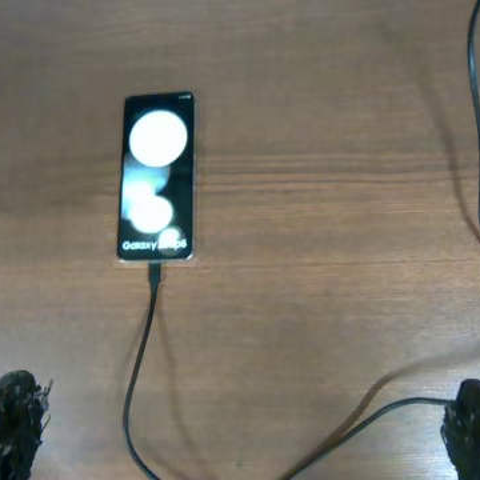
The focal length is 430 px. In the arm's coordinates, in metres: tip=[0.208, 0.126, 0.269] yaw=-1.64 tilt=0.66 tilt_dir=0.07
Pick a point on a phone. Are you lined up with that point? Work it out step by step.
Phone: pixel (156, 162)
Going straight down, the gripper lands at: (286, 353)
Error right in the picture ≈ -0.120 m
Error up in the picture ≈ 0.175 m
Picture right, in the arm's axes = (cos(yaw), sin(yaw)) = (cos(-1.64), sin(-1.64)) = (-0.069, -0.998)
Picture up, in the arm's axes = (-sin(yaw), cos(yaw)) = (0.998, -0.069)
Move = error right · picture right + error up · picture up = -0.120 · (-0.069, -0.998) + 0.175 · (0.998, -0.069) = (0.183, 0.108) m
Target = tip + move = (0.208, 0.126) + (0.183, 0.108) = (0.391, 0.234) m
Length of the move = √(0.183² + 0.108²) = 0.212 m
Lined up (within 0.02 m)? 0.212 ≥ 0.02, so no
